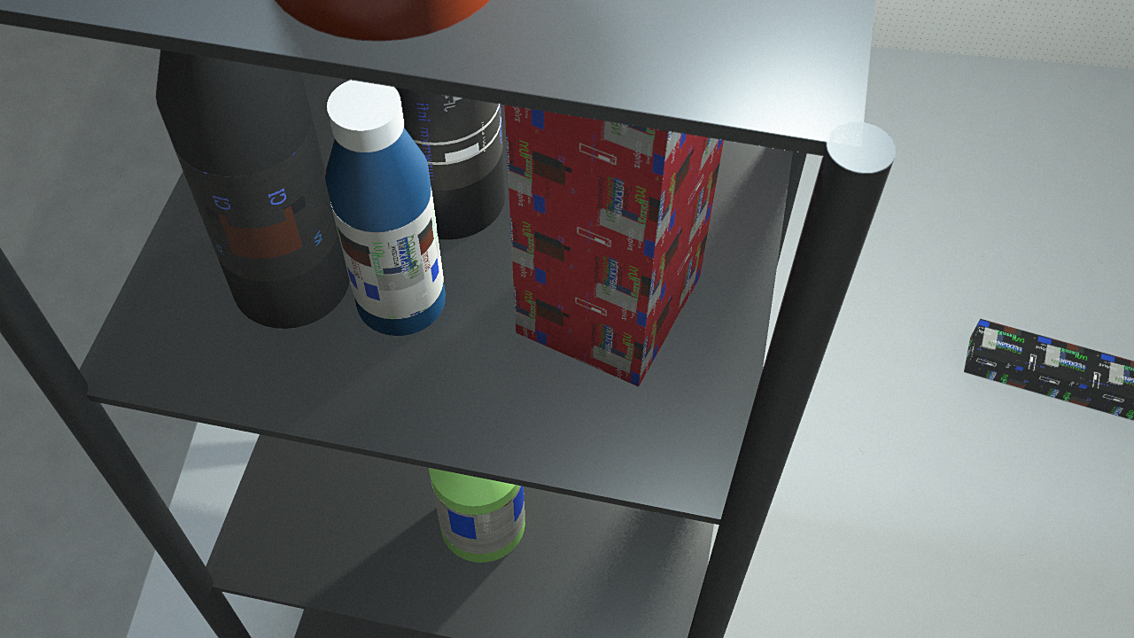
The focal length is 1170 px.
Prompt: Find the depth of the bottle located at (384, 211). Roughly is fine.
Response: 50cm

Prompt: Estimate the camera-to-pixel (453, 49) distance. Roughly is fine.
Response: 34cm

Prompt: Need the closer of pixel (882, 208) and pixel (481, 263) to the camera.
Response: pixel (481, 263)

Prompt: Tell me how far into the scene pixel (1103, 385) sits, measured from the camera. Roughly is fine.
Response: 112cm

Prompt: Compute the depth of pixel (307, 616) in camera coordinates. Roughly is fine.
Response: 102cm

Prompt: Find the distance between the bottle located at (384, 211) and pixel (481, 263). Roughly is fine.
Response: 11cm

